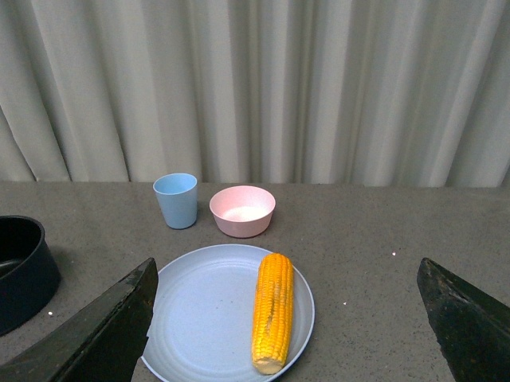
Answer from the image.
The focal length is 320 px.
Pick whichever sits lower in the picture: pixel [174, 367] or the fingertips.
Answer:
pixel [174, 367]
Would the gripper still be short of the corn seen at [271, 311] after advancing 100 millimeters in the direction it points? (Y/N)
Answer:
Y
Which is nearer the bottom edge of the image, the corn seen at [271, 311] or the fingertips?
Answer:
the corn seen at [271, 311]
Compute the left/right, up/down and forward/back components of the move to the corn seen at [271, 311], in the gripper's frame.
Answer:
10 millimeters to the right, 233 millimeters down, 176 millimeters forward
